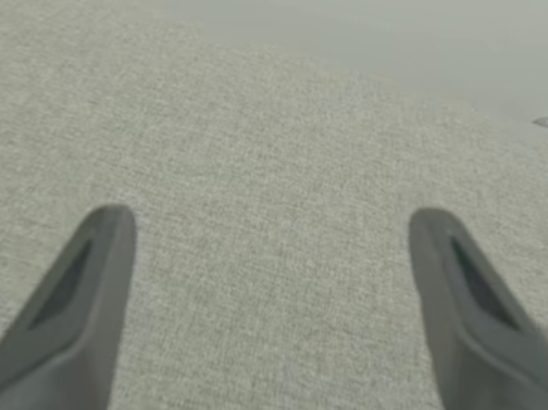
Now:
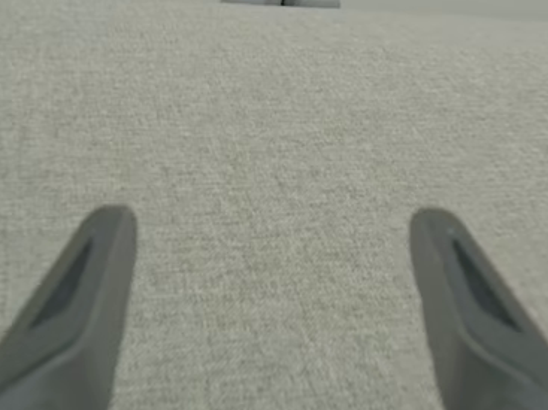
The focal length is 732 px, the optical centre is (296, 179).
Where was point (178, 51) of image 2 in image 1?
out of view
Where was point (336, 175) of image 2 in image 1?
out of view
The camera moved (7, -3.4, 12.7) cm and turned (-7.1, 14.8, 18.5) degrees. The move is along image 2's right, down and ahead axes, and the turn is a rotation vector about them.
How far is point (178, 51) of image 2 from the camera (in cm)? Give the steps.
Match in image 1: out of view, so can't triangulate
Depth by eye: about 28.0 cm
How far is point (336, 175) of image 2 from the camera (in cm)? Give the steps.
Match in image 1: out of view, so can't triangulate
Depth by eye: about 22.3 cm
